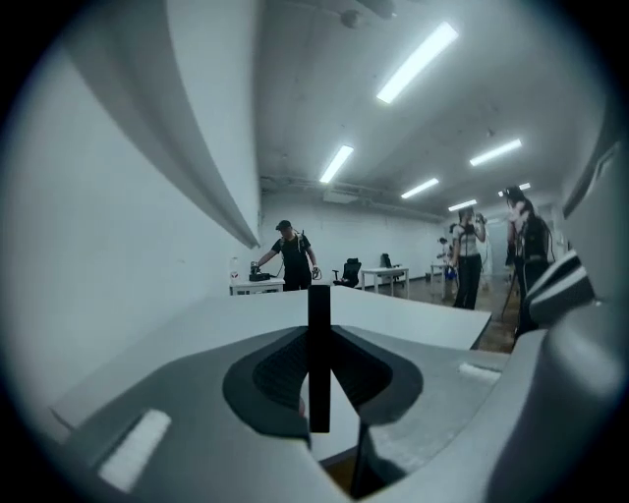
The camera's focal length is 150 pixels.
Who is nearer to the camera, the spot at (409, 156) or the spot at (401, 262)?
Answer:
spot at (409, 156)
Who is nearer to the camera, the spot at (433, 330) or the spot at (364, 118)?
Answer:
spot at (433, 330)
Who is nearer to the camera, the spot at (428, 142) or the spot at (296, 245)?
Answer:
spot at (296, 245)
Checking: how far is the spot at (335, 141) from my camera right now, in centimetres? Just the number.
Answer:
250
The spot at (364, 118) is how far from the spot at (335, 141), in centimetres? Just the number.
Answer:
72
